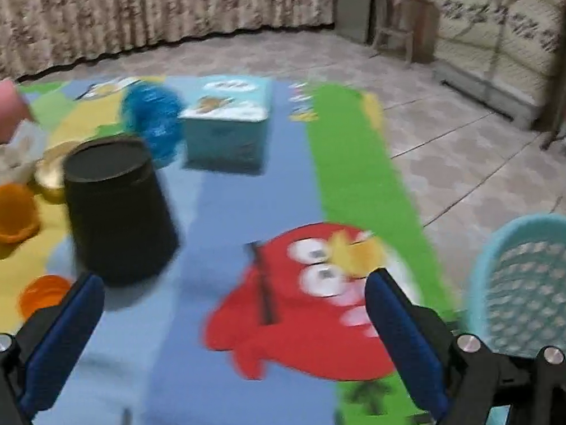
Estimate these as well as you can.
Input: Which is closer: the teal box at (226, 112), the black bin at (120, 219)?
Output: The black bin.
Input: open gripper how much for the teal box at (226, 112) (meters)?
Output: 0.073 m.
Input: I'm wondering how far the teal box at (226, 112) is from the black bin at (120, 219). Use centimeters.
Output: 14.4 cm.
